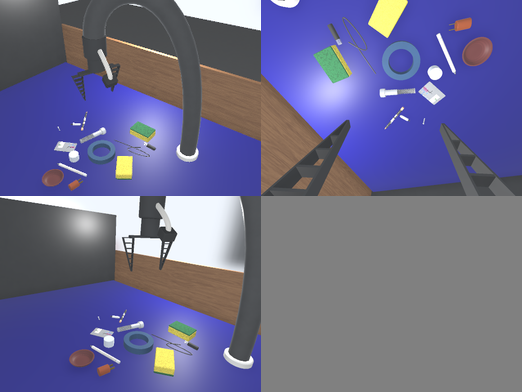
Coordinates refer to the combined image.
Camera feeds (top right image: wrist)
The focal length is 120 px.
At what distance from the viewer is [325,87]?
17.95 inches

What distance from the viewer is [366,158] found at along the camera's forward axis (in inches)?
26.22

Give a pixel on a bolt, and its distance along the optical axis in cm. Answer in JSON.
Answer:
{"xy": [395, 92], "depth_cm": 41.8}

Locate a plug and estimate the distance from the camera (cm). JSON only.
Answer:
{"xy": [462, 24], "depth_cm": 30.9}

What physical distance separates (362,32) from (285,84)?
1.198 ft

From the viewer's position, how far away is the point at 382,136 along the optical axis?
0.57 metres

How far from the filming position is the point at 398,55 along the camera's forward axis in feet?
1.25

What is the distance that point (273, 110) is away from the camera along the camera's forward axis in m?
0.46

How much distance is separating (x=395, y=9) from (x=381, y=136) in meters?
0.49

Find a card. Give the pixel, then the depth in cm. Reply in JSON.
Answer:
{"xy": [431, 93], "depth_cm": 43.7}

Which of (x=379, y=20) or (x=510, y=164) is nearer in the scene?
(x=379, y=20)

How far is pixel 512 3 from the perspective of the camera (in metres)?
0.30

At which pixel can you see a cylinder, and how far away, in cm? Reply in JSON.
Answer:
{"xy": [434, 72], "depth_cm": 37.2}

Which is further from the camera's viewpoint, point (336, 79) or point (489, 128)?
point (489, 128)

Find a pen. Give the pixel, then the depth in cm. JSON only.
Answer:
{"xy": [446, 52], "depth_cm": 35.7}

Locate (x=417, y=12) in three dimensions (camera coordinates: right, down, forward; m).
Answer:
(0.069, -0.227, 0.320)

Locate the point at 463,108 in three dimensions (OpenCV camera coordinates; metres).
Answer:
(0.274, 0.041, 0.462)

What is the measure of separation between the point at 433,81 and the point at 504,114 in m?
0.31

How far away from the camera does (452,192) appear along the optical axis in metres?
0.69

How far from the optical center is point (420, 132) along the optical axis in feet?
1.77

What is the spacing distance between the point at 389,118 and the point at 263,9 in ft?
1.69

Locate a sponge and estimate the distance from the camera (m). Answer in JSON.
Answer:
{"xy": [387, 15], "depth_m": 0.305}

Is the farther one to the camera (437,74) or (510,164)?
(510,164)
